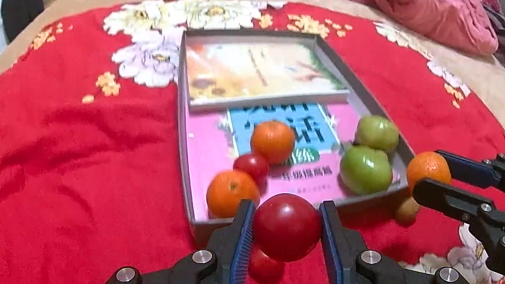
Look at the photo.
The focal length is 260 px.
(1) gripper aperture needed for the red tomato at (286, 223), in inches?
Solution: 1.2
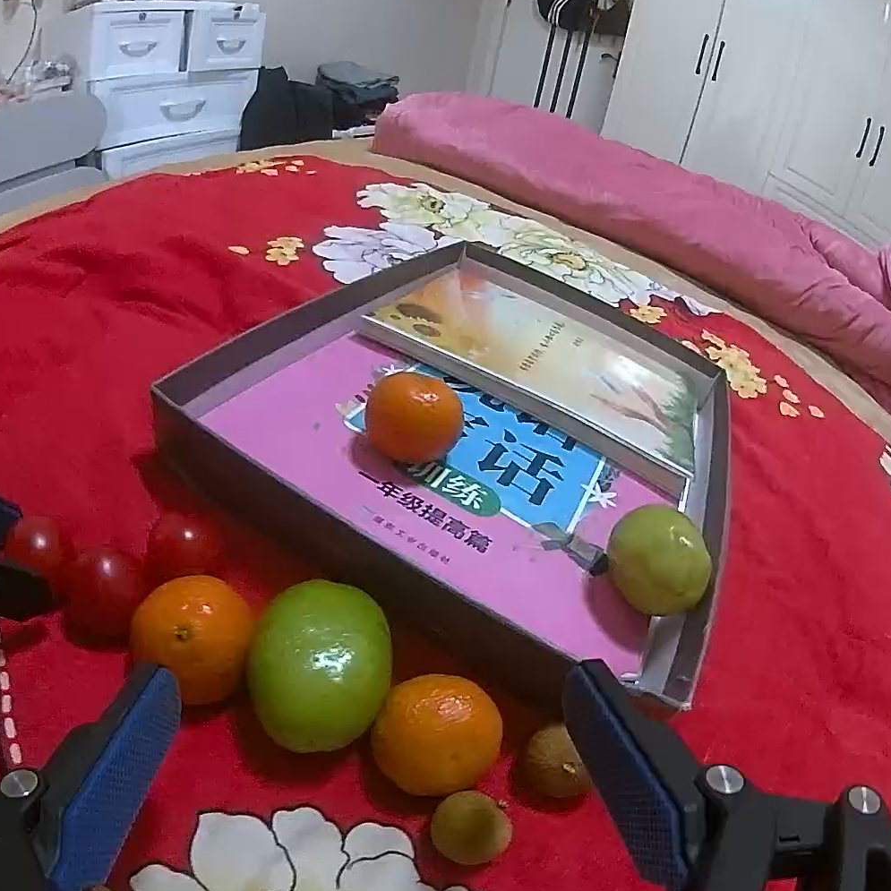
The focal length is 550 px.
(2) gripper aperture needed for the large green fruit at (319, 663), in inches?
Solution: 1.6
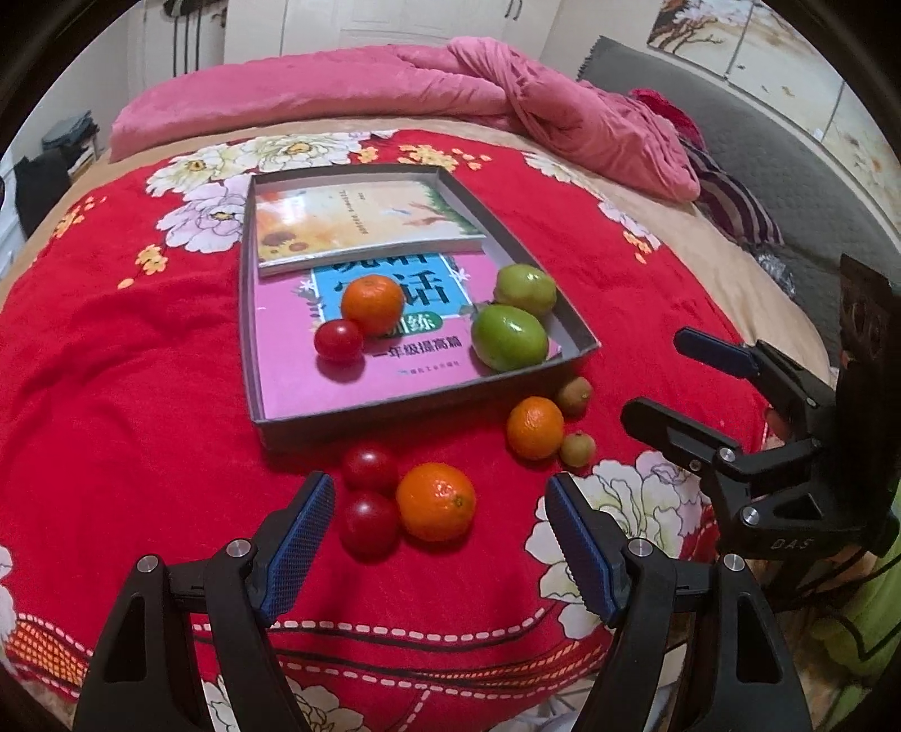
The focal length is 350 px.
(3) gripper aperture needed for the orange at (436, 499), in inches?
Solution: 1.5
